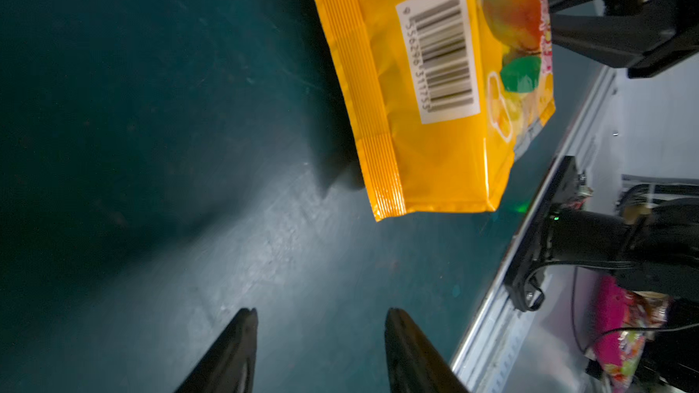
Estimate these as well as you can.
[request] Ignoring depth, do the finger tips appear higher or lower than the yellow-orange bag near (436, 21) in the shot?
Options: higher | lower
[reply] lower
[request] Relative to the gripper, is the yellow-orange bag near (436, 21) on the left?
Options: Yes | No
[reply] No
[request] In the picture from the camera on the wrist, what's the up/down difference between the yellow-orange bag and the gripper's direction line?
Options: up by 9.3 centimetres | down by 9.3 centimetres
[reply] up by 9.3 centimetres
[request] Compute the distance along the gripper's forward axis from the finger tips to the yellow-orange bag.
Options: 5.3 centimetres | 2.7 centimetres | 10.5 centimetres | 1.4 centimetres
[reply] 5.3 centimetres
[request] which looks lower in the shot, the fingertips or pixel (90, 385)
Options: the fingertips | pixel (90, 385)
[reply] pixel (90, 385)
